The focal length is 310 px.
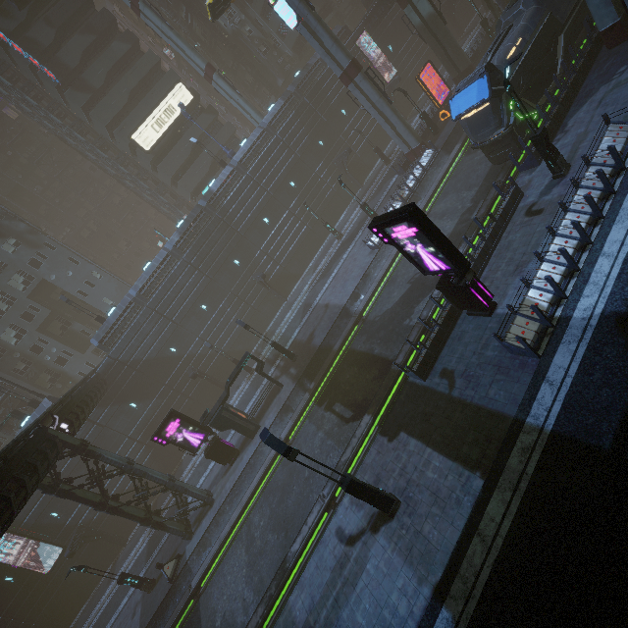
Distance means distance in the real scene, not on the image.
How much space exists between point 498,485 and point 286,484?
13153mm

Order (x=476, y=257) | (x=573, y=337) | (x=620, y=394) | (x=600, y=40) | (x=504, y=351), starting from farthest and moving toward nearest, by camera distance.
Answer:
(x=600, y=40)
(x=476, y=257)
(x=504, y=351)
(x=573, y=337)
(x=620, y=394)

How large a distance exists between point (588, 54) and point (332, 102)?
2791 centimetres

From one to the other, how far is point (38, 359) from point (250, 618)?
138 feet

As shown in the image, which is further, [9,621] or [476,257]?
[9,621]

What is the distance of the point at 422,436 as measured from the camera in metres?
12.2

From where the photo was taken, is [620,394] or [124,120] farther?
[124,120]

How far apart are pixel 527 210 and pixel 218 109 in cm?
6584

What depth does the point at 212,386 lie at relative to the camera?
35.1 metres

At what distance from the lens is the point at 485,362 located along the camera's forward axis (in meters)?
11.9

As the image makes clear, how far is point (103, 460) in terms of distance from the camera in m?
19.4

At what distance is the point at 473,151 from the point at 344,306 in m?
16.1

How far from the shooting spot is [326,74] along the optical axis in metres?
38.5

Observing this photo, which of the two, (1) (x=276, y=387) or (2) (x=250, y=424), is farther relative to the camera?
(1) (x=276, y=387)

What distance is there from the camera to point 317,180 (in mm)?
38750

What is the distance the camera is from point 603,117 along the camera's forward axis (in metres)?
12.9

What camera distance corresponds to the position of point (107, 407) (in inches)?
1224

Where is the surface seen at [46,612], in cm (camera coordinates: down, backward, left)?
(2829, -2973, 2532)

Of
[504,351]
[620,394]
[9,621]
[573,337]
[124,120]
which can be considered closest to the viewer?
[620,394]

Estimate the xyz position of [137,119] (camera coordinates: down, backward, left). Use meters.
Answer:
(-25.24, -40.69, 22.82)

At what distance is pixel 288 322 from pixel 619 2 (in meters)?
29.5

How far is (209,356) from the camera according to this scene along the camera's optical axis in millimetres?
34562

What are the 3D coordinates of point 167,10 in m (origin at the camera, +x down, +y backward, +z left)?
(-44.73, -46.25, 21.61)
